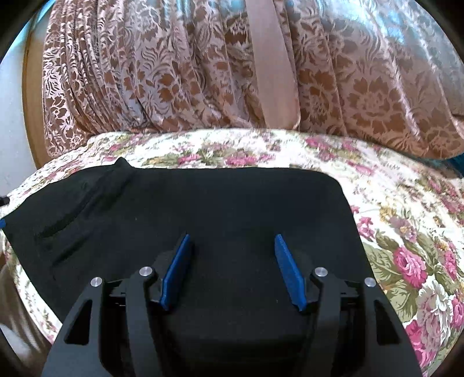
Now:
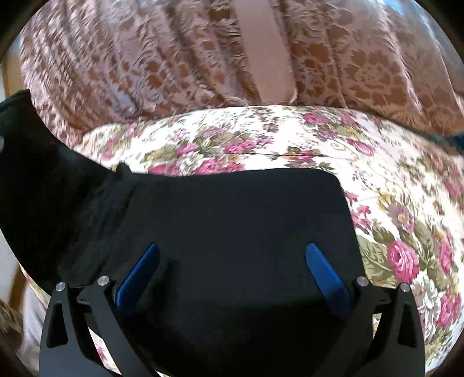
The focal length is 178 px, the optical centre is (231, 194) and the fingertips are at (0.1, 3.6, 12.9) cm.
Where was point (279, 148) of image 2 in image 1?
[281, 164]
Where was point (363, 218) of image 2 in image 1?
[366, 228]
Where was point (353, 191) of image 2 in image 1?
[354, 204]
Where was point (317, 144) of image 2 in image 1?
[318, 163]
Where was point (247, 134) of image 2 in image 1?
[250, 151]
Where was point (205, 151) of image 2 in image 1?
[207, 161]
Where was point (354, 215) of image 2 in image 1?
[357, 224]
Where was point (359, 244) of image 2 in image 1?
[364, 249]
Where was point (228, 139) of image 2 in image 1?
[231, 153]
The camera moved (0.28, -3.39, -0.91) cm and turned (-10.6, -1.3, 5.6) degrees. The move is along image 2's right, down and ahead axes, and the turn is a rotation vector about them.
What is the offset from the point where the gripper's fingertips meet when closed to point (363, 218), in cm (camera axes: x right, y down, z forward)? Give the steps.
Same point in image 1: (366, 228)
Lens distortion: noticeable, but triangulation still works here
Corrected for the turn = (366, 228) rotated by (10.6, 1.3, -5.6) degrees = (372, 181)
Disparity in y = 181 - 218 = -37 px
Pixels from centre = 181 - 194 = -13 px
Depth = (focal length * move down - pixels from centre * move ahead) / disparity = (178 * (-3.39) - (-13) * (-0.91)) / (-37) = (-603.42 - 11.83) / (-37) = -615.25 / (-37) = 16.6 cm
Right of the camera ≈ 15.6 cm
Down from the camera ≈ 2.9 cm
Offset = (right, down, depth) - fingertips = (15.6, 2.9, 16.6) - (0.1, 3.6, 12.9) = (15.5, -0.7, 3.7) cm
Between the fingers? no
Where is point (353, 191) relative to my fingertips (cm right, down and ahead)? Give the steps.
Same point in image 1: (354, 204)
Lens distortion: noticeable, but triangulation still works here
Corrected for the turn = (354, 204) rotated by (10.6, 1.3, -5.6) degrees = (361, 158)
Disparity in y = 158 - 191 = -33 px
Pixels from centre = 158 - 194 = -36 px
Depth = (focal length * move down - pixels from centre * move ahead) / disparity = (178 * (-3.39) - (-36) * (-0.91)) / (-33) = (-603.42 - 32.76) / (-33) = -636.18 / (-33) = 19.3 cm
Right of the camera ≈ 16.0 cm
Down from the camera ≈ -0.3 cm
Offset = (right, down, depth) - fingertips = (16.0, -0.3, 19.3) - (0.1, 3.6, 12.9) = (15.9, -3.9, 6.4) cm
Between the fingers? no
